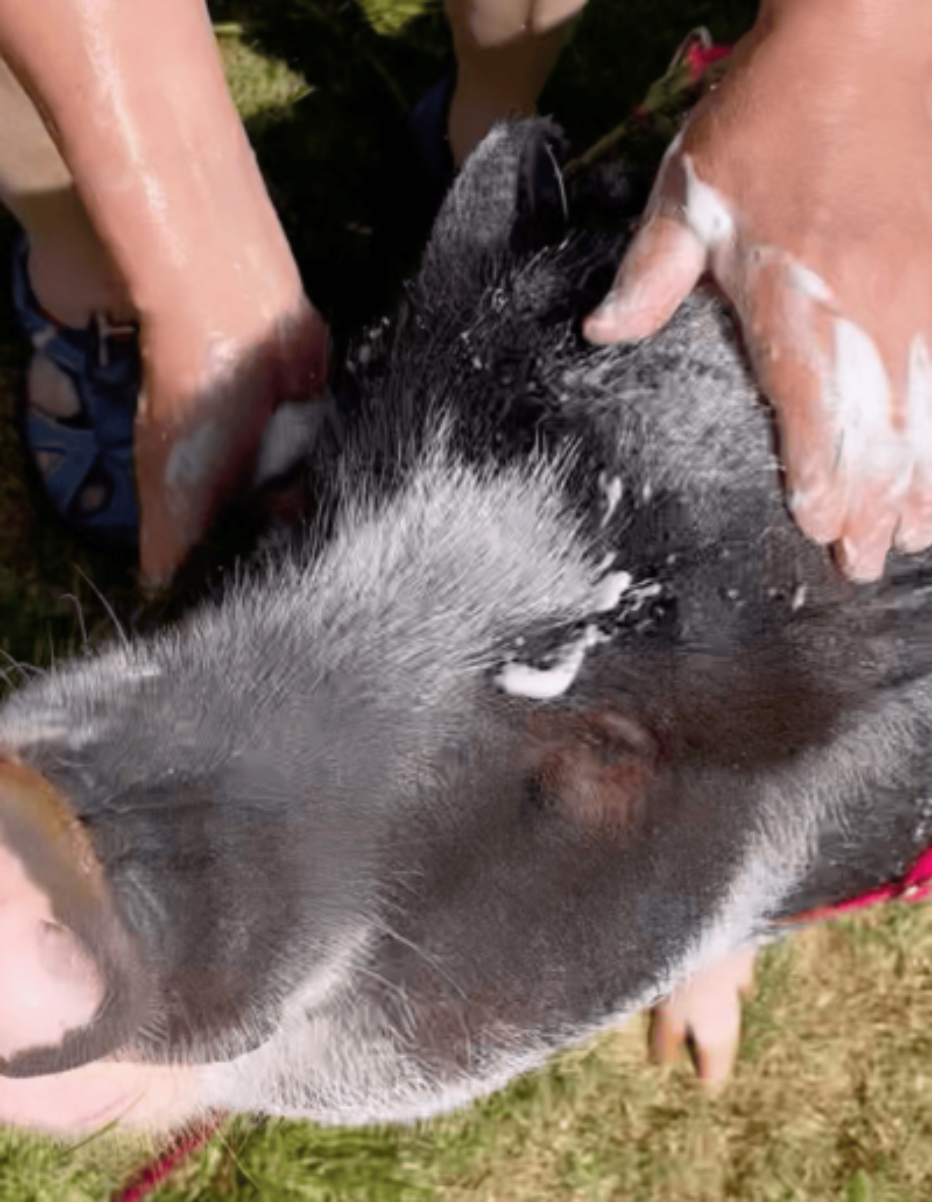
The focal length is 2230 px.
front-most of pixel [404, 618], pixel [5, 562]	pixel [404, 618]
camera range to the blue sandal @ [94, 422]	133 centimetres
farther one between pixel [856, 965] and pixel [688, 842]	pixel [856, 965]
Euclidean distance the blue sandal @ [94, 422] to pixel [856, 965]	57 centimetres
distance between pixel [688, 842] and pixel [404, 618]	13 centimetres
